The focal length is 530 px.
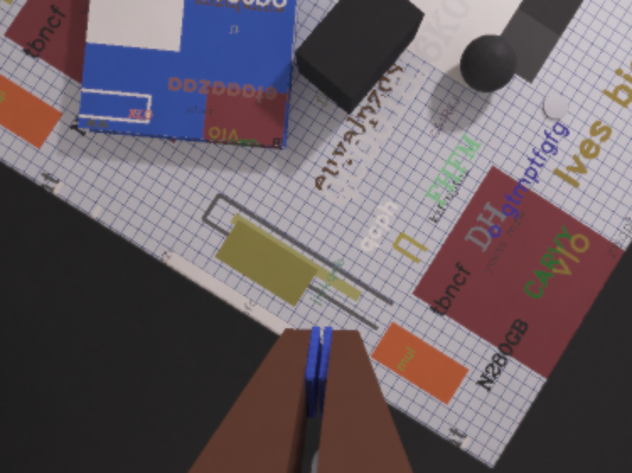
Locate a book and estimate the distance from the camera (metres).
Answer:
(186,34), 0.371 metres

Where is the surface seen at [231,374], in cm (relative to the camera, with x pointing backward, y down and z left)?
(-102.9, 26.2, 15.8)

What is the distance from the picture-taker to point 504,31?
1.248ft

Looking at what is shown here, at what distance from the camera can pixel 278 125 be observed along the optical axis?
1.214 feet

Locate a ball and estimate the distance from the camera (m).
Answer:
[489,63], 0.343 m

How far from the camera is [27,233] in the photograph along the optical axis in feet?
3.40

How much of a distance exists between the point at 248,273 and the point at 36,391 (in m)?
0.85

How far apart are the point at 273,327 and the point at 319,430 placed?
704 mm

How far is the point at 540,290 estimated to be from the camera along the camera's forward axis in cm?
38.3

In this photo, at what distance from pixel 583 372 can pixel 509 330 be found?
0.76 metres

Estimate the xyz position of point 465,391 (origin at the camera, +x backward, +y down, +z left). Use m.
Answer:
(-0.387, 0.115, -0.111)

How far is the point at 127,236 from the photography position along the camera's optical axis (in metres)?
0.39

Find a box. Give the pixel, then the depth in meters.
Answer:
[358, 41], 0.338 meters

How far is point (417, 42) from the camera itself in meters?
0.38

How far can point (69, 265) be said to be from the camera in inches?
40.76

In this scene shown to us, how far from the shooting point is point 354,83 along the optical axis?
33.8 centimetres
